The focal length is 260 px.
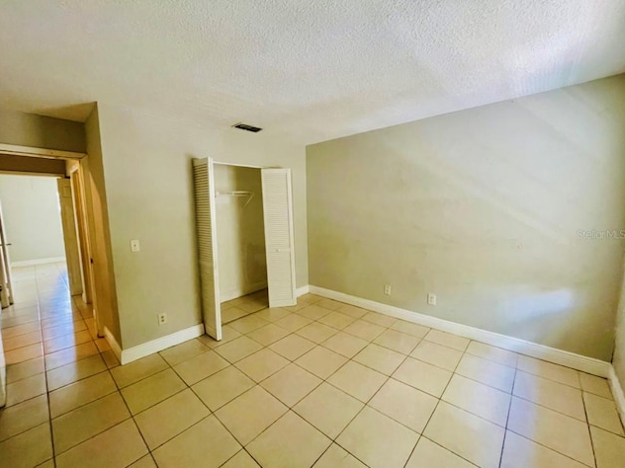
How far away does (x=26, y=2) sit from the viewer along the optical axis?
3.70ft

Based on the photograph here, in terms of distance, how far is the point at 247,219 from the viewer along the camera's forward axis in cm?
430

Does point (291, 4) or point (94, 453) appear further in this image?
point (94, 453)

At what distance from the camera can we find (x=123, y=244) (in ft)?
8.04

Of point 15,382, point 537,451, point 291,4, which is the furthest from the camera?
point 15,382

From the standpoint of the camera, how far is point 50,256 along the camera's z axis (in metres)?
7.12

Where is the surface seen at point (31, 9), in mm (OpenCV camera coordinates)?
(-1268, -1013, 1166)

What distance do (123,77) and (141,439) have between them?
2.47 meters

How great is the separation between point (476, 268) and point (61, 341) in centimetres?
469

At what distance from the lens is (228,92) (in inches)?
83.9

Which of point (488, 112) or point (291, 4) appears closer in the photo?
point (291, 4)

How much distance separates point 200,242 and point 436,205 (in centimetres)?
272

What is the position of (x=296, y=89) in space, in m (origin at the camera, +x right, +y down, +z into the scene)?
(-0.13, -1.17, 2.10)

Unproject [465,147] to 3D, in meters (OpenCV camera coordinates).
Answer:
(1.57, -0.89, 2.69)

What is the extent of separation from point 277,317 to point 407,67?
3.04 metres

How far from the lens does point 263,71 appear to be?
1809 mm

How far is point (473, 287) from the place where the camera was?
2775mm

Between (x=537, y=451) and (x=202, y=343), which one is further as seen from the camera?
(x=202, y=343)

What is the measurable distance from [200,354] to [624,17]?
3.85 m

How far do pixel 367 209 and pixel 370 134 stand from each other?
3.20ft

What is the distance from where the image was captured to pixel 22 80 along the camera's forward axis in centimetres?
178

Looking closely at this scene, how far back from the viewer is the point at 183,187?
9.33ft

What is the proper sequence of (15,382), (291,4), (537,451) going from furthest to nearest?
(15,382), (537,451), (291,4)
